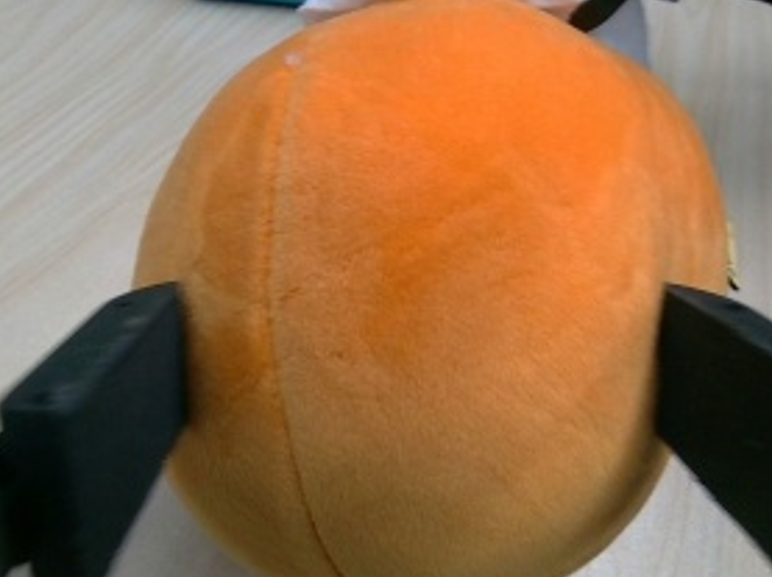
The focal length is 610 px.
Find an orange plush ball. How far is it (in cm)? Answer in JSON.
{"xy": [433, 213], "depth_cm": 7.9}
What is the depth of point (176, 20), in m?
0.297
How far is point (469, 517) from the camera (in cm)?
8.0
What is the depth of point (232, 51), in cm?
28.4
